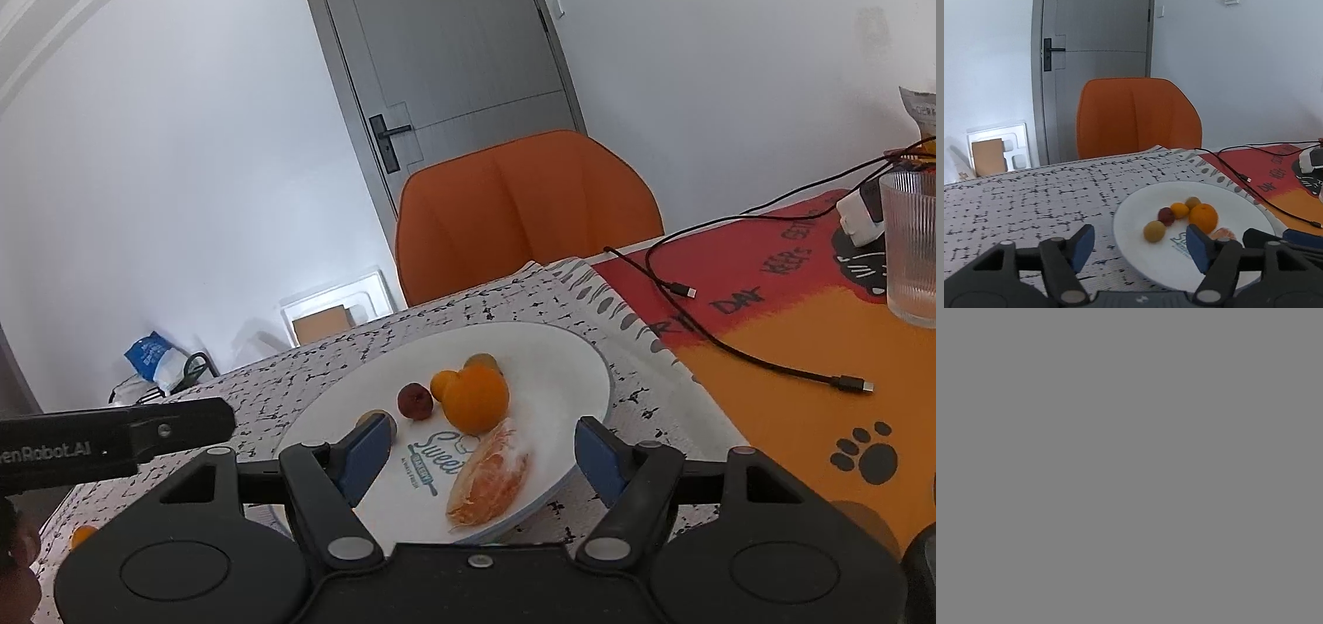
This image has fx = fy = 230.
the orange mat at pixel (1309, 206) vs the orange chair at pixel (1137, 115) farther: The orange chair
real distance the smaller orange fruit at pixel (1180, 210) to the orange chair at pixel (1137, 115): 56.3 centimeters
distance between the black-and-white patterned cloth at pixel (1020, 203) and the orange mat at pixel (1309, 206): 54.6 centimeters
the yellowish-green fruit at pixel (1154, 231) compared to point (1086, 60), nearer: The yellowish-green fruit at pixel (1154, 231)
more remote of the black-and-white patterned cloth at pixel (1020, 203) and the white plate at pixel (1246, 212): The black-and-white patterned cloth
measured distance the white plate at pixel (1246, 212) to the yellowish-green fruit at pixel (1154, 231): 13.9 centimeters
